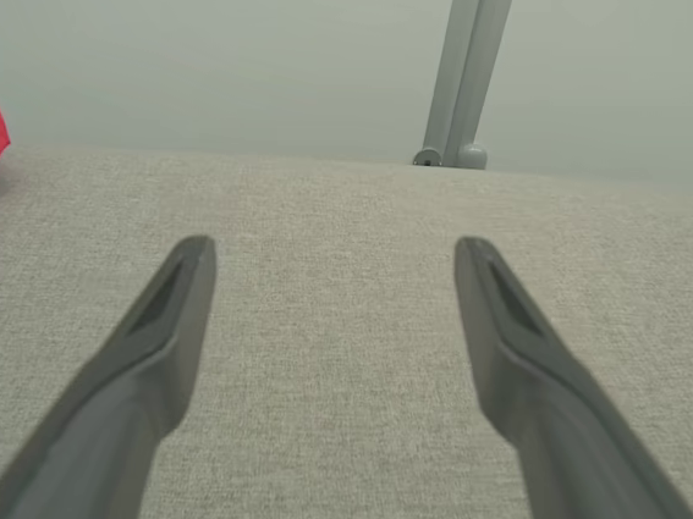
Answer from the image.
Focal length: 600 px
Now find how far the spot at pixel 6,407 is from the spot at pixel 368,291. I need it in mm. Use a full sentence.
Answer: The direct distance between the spot at pixel 368,291 and the spot at pixel 6,407 works out to 158 mm.
Distance from the spot at pixel 367,43 to the spot at pixel 64,49 (mm)? Use a full sentence.
Answer: The distance separating the spot at pixel 64,49 and the spot at pixel 367,43 is roughly 342 mm.
distance camera the spot at pixel 6,407
I need it in mm. Use a full sentence.
Answer: In this image, the depth of the spot at pixel 6,407 is roughly 209 mm.
depth check: the spot at pixel 273,136 beyond the spot at pixel 368,291? True or false?
Answer: True.
I want to know how far the spot at pixel 87,313 is from the camera. I need it in mm. Use a full sentence.
Answer: The range from the camera to the spot at pixel 87,313 is 251 mm.
Is the separation between the spot at pixel 367,43 and the camera under 400 mm? True or false?
Answer: False.
From where this photo was taken, how far away is the spot at pixel 64,49 (mm)? Use a full sentence.
Answer: In camera coordinates, the spot at pixel 64,49 has a depth of 634 mm.
From the camera, how far is the spot at pixel 55,82 (mm)? Use a full sentence.
Answer: The spot at pixel 55,82 appears at a camera distance of 653 mm.
